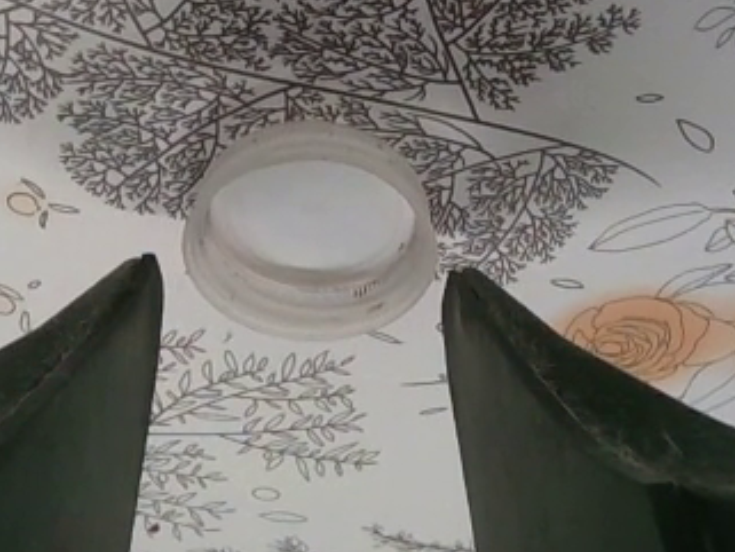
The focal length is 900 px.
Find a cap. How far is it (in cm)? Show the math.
Location: (307, 230)
Endpoints: (186, 230), (431, 230)
Size in the image = 431 − 186 = 245 px
Actual size ≈ 4.3 cm
Depth = focal length × actual size / size in the image = 900 × 4.3 / 245 = 15.8 cm
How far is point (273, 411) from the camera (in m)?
0.195
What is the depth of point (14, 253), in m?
0.167
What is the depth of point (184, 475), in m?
0.213
